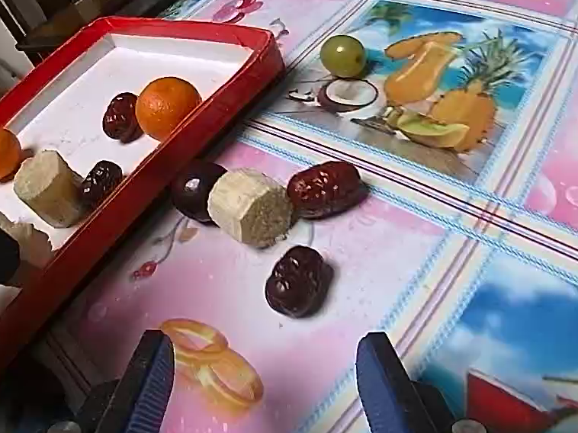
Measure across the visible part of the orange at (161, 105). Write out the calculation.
Physical span ~ 3.4 cm
Endpoints: (140, 127), (186, 81)
Apparent span = sqrt((186 - 140)**2 + (127 - 81)**2) = 65 px
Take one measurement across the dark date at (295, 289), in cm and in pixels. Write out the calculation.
Physical span ~ 2.6 cm
Endpoints: (285, 315), (312, 248)
Apparent span = sqrt((312 - 285)**2 + (315 - 248)**2) = 72 px
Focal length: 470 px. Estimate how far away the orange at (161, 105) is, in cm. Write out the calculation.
Distance from the camera = focal length * physical span / apparent span = 470 * 3.4 / 65 = 24.6 cm
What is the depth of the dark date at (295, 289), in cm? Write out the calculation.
Distance from the camera = focal length * physical span / apparent span = 470 * 2.6 / 72 = 17.0 cm
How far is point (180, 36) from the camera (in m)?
0.301
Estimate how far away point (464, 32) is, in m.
0.243
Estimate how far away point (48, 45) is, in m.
1.345
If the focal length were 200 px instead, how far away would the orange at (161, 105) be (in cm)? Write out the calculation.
Distance from the camera = focal length * physical span / apparent span = 200 * 3.4 / 65 = 10.5 cm
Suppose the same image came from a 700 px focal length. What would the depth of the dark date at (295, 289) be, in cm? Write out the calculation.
Distance from the camera = focal length * physical span / apparent span = 700 * 2.6 / 72 = 25.3 cm
